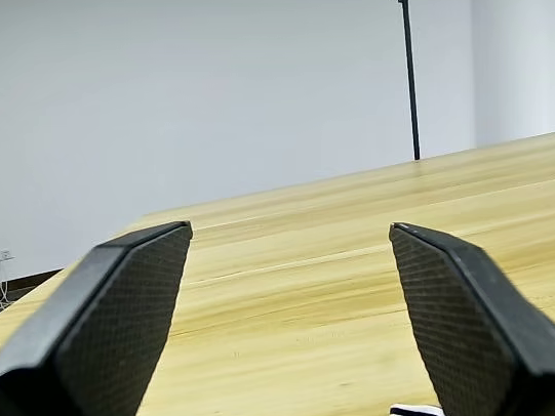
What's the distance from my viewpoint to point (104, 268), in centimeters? 6.5 cm
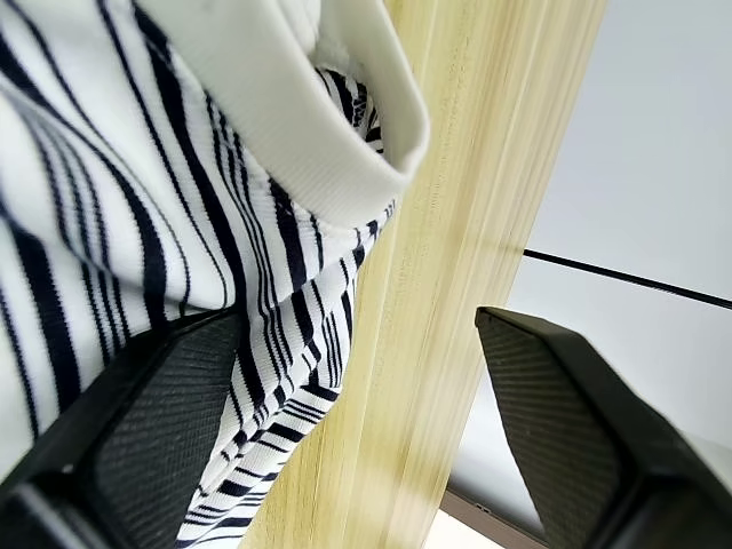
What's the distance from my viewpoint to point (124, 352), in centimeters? 6.9 cm
